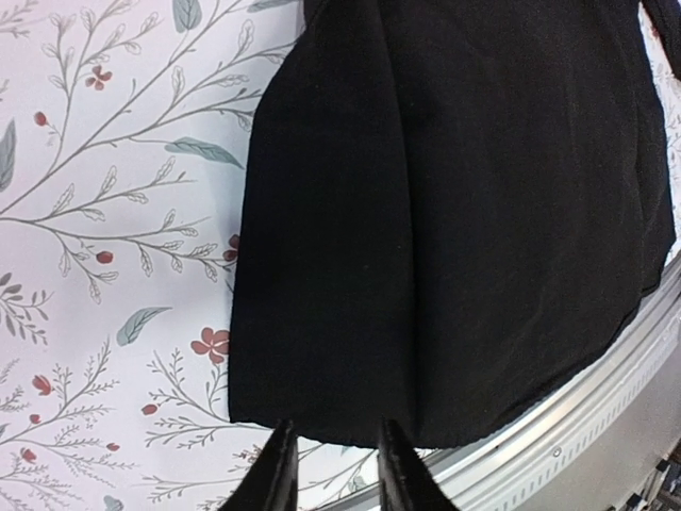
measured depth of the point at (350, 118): 0.15m
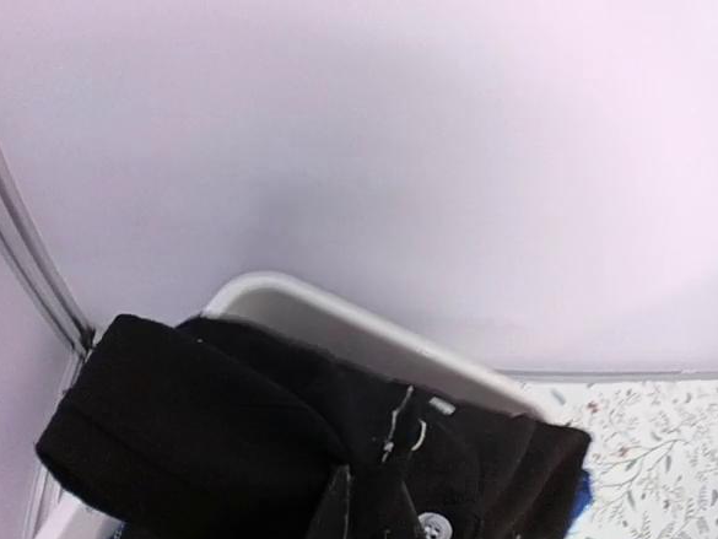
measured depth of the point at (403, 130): 0.25m
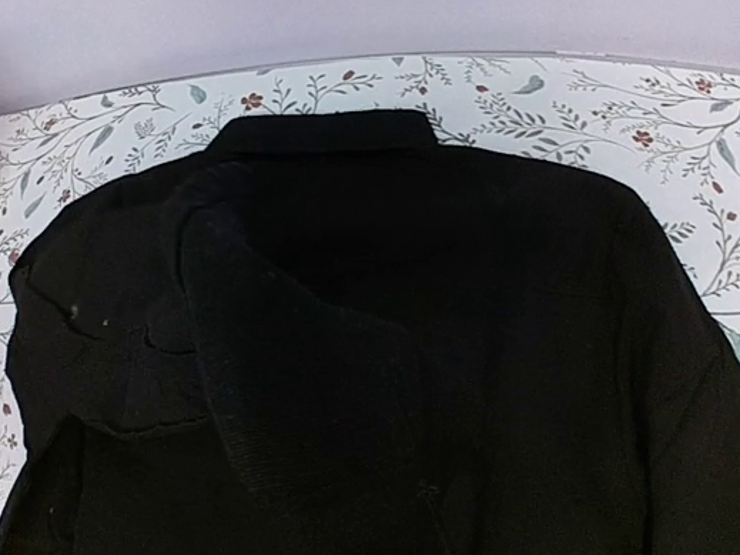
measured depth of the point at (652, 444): 0.21m
